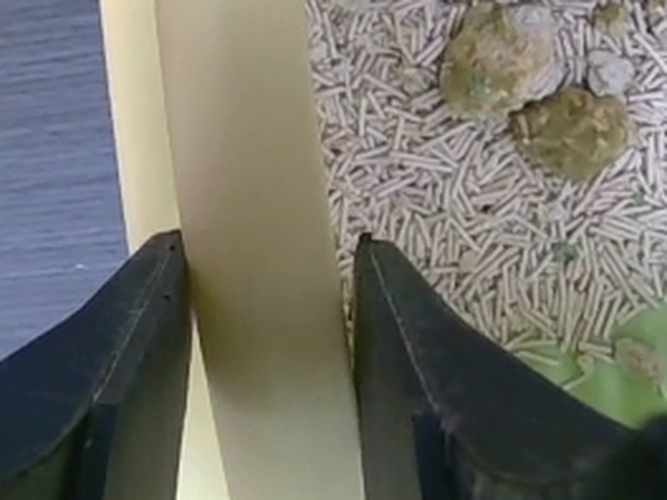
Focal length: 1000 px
<question>Give me the range from the camera to the surface at column 605, row 382.</question>
<answer>24.8cm</answer>
<question>Depth reading at the surface at column 658, row 359?</question>
<answer>24.5cm</answer>
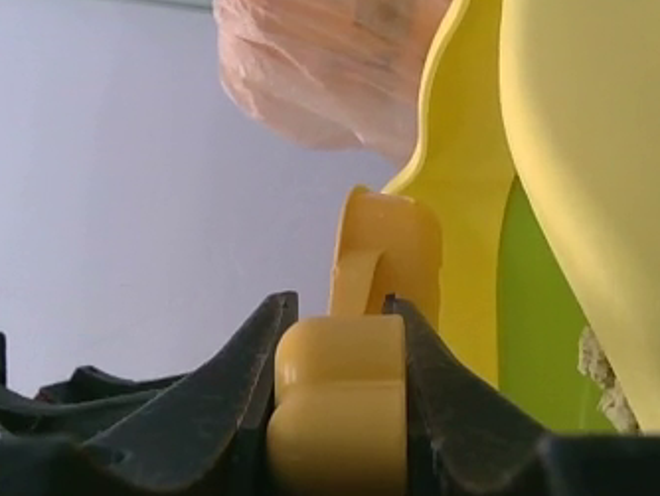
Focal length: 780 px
<question>Give me the range from the camera to the surface at column 275, row 202.</question>
<answer>98.0cm</answer>
<question>Depth reading at the surface at column 147, row 2?</question>
<answer>101.8cm</answer>
